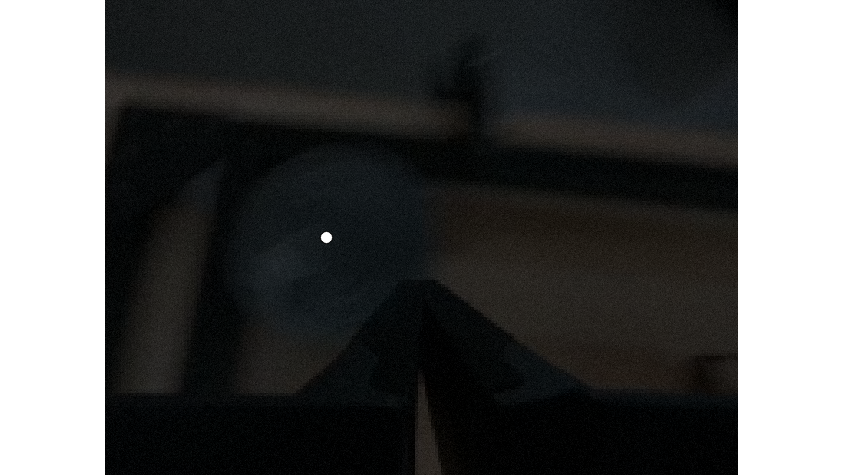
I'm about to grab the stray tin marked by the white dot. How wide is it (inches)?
3.8
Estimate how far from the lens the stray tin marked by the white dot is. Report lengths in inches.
8.6
